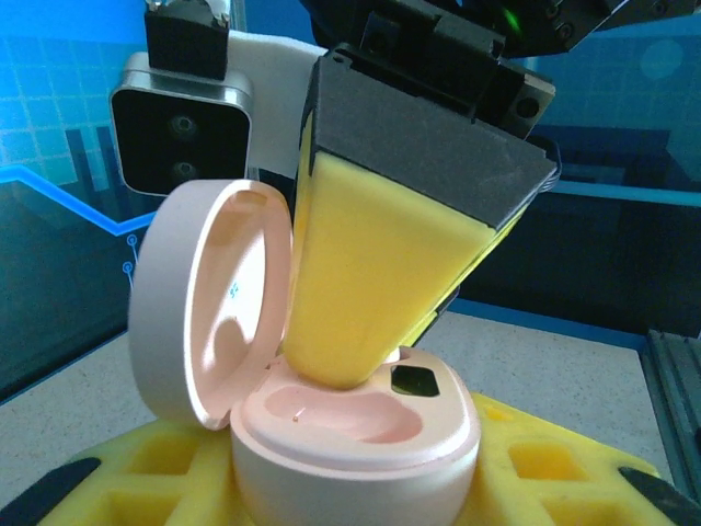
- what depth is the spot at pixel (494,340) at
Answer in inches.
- I'd estimate 24.6in.
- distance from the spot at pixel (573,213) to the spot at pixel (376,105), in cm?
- The distance is about 64.0cm.
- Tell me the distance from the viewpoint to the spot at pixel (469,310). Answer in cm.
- 71.8cm, roughly.
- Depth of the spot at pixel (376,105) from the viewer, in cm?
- 8.2cm, roughly.
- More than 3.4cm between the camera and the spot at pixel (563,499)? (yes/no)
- yes
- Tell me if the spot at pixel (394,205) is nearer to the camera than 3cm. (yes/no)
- no
